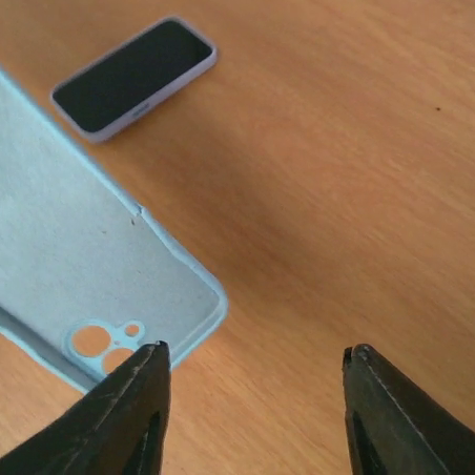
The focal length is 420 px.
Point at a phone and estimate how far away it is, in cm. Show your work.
Position in the image: (112, 91)
Opposite edges: (69, 121), (200, 33)
Size in the image = √((200 - 69)² + (121 - 33)²) = 158 px
Physical size ≈ 15.0 cm
Distance = focal length · physical size / size in the image = 420 · 15.0 / 158 = 39.9 cm
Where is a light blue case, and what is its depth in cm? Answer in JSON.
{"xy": [33, 239], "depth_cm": 16.5}
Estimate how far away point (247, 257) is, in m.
0.319
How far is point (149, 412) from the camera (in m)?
0.083
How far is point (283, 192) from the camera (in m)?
0.342
